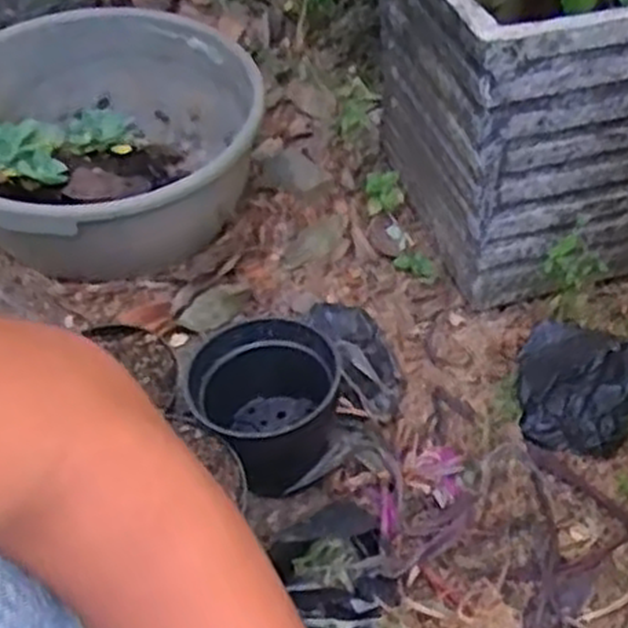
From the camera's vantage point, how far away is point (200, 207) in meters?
0.99

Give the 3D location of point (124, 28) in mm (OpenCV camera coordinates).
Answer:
(-247, -374, 1209)

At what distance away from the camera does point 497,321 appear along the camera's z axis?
1026 millimetres

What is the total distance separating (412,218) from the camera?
3.789 feet

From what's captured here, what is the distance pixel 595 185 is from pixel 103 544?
748 mm

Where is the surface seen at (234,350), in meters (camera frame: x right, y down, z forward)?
(-0.075, 0.035, 0.860)

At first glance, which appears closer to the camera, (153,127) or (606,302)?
(606,302)

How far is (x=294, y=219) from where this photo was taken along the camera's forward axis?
45.55 inches

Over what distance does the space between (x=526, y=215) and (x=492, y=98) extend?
15.4 centimetres

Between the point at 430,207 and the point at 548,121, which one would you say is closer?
the point at 548,121

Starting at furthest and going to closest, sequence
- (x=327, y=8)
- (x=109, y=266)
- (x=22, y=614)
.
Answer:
(x=327, y=8) → (x=109, y=266) → (x=22, y=614)

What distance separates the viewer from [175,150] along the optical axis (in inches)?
50.05

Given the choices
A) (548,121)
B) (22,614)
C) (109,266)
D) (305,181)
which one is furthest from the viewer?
(305,181)

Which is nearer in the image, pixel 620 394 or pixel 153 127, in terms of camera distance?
pixel 620 394

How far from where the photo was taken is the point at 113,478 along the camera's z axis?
31.9cm

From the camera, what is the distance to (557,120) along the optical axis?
866mm

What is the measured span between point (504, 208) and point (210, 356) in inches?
13.37

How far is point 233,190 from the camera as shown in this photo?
103.1cm

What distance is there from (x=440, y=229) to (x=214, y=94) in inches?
14.68

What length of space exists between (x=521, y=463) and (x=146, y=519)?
0.61 meters

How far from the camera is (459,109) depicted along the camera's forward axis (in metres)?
0.91

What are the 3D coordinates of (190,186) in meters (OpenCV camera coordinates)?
(-0.130, -0.135, 0.970)

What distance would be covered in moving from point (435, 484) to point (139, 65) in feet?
2.36
